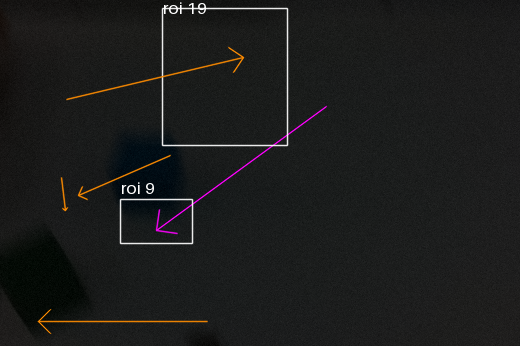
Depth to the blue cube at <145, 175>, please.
roughly 48.2 cm
